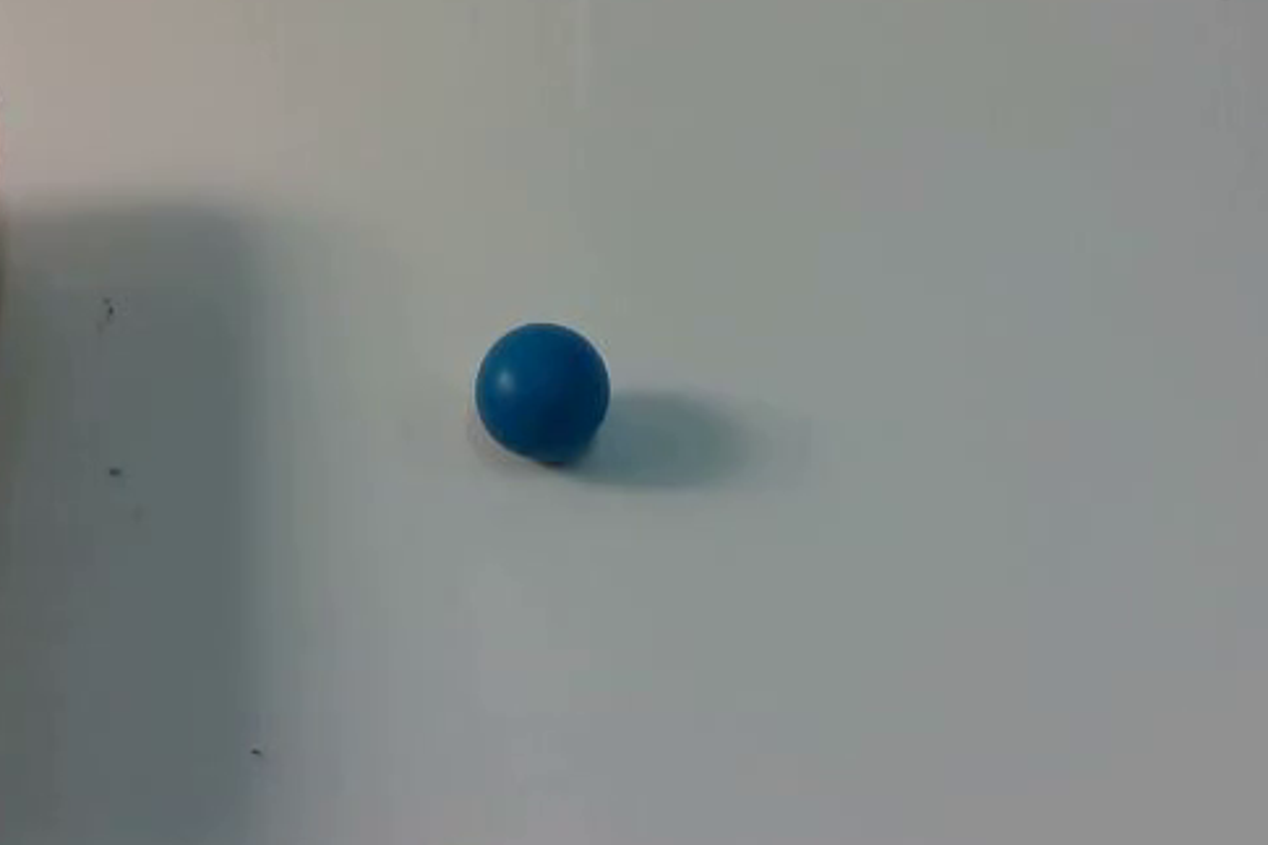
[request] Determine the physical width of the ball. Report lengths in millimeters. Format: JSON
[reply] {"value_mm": 41}
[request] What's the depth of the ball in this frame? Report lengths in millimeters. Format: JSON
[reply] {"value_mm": 467}
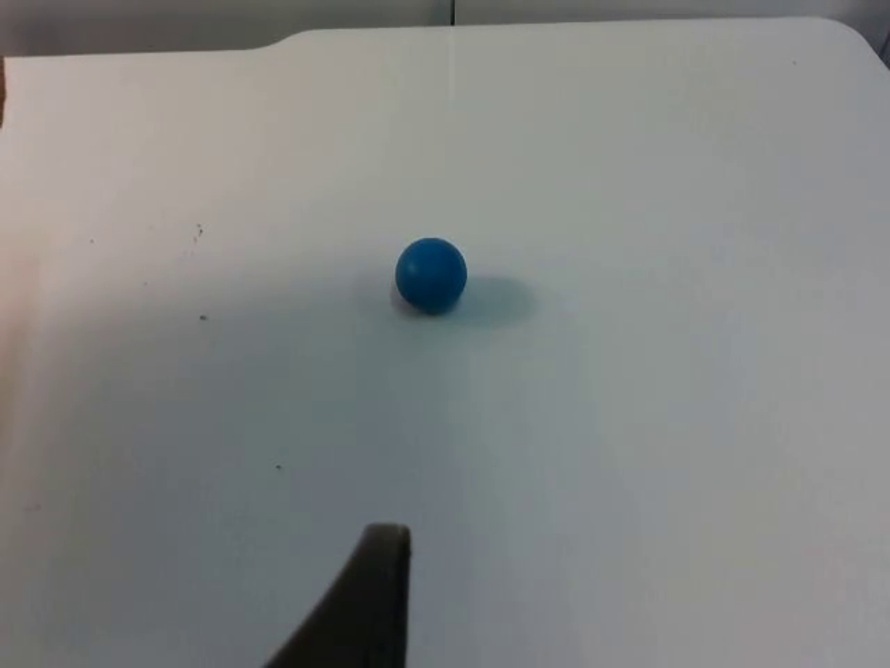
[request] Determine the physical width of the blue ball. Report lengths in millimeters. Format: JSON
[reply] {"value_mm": 40}
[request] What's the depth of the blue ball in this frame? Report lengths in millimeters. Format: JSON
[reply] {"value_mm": 466}
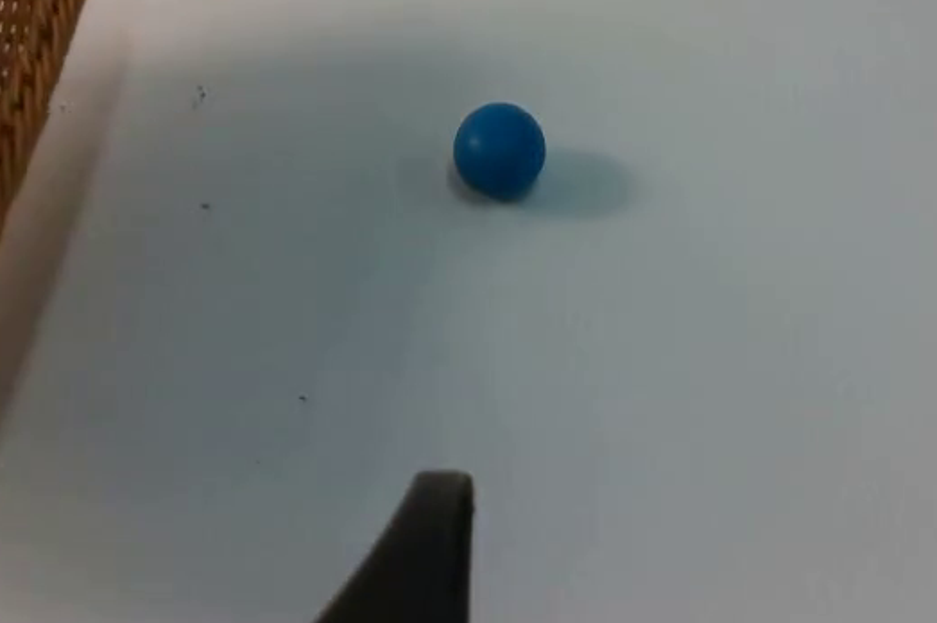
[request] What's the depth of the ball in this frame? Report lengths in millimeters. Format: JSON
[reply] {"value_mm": 466}
